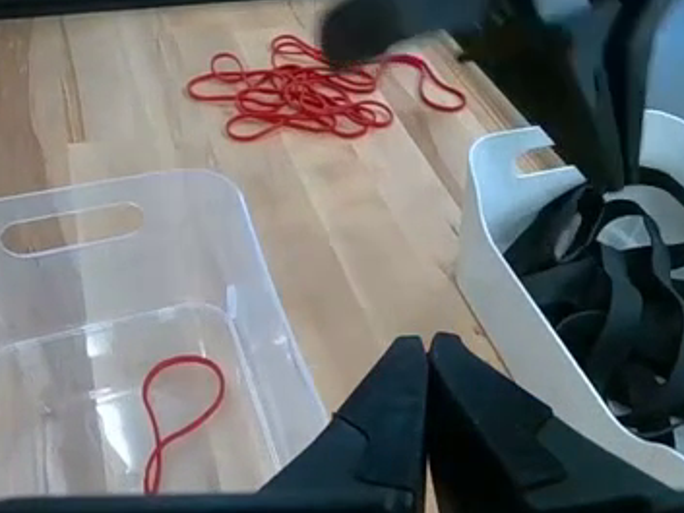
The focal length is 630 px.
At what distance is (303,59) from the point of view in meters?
0.496

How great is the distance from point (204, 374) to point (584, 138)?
19.7 cm

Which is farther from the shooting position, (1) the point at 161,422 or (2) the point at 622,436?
(1) the point at 161,422

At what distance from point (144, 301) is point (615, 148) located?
234mm

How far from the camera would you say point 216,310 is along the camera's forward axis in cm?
32.8

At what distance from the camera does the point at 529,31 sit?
0.202 m

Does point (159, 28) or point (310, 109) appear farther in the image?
point (159, 28)

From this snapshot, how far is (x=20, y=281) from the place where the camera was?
0.291m

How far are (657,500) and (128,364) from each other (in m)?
0.292

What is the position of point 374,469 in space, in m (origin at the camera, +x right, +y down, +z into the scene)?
(0.003, 0.020, 0.060)

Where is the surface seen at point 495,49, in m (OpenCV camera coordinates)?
(0.055, -0.074, 0.221)

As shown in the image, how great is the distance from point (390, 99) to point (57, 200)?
0.274 metres

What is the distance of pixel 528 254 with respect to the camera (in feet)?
1.072

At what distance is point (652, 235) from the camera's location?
1.031ft

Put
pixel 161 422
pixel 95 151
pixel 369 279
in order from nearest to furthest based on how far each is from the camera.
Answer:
pixel 161 422 → pixel 369 279 → pixel 95 151

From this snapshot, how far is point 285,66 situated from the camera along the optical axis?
483mm

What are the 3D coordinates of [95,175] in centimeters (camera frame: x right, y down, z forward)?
(-14.9, -5.0, 38.9)

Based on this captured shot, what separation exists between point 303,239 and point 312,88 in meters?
0.152

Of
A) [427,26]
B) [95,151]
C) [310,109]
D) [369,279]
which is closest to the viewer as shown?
[427,26]

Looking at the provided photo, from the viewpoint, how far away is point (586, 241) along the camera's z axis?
1.071ft

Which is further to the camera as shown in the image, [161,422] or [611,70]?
[161,422]

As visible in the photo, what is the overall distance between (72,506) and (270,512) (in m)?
0.011

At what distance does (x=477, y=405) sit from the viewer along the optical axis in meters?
0.075
